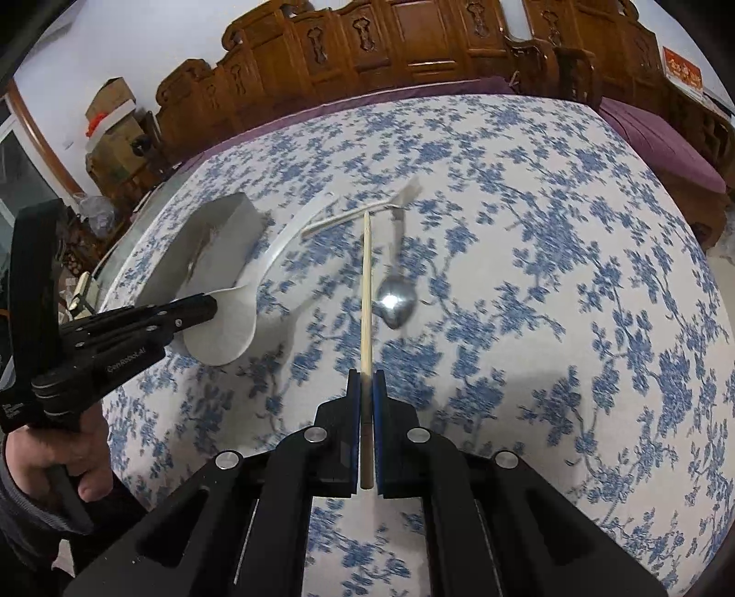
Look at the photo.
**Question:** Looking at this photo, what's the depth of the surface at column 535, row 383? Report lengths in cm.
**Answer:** 16.0 centimeters.

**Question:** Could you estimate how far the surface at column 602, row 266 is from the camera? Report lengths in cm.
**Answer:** 18.2 centimeters.

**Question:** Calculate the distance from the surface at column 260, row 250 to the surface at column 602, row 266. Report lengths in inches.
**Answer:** 14.4 inches.

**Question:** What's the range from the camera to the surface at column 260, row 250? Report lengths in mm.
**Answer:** 323 millimeters.

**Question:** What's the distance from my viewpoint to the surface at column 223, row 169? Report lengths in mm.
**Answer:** 578 millimeters.

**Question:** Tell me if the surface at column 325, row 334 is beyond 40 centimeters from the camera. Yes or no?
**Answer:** No.

